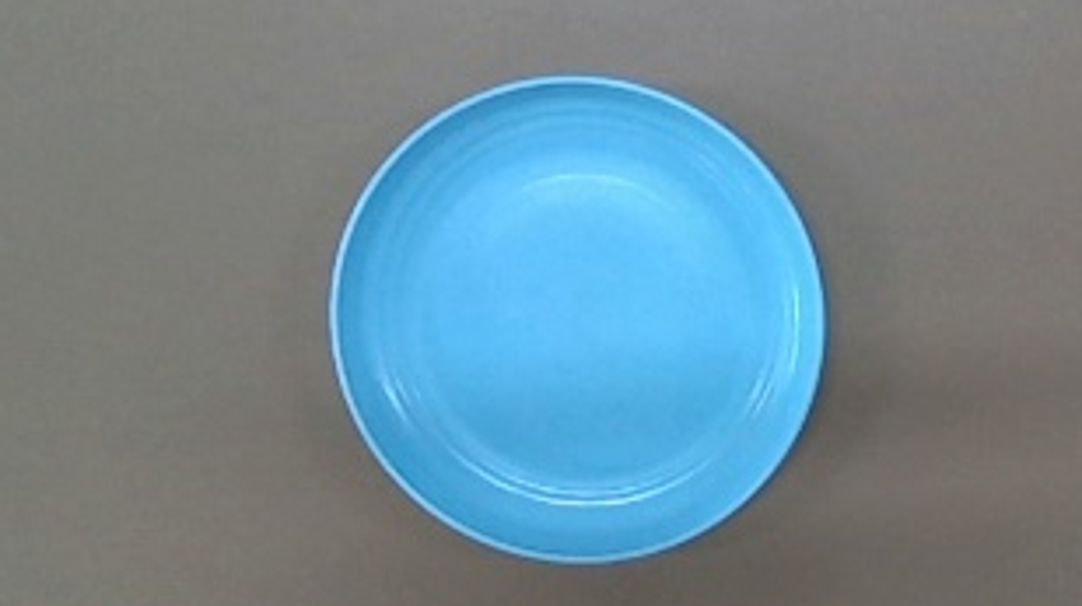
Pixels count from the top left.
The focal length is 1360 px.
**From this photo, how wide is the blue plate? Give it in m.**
0.199 metres

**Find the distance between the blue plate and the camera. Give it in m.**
0.561 metres

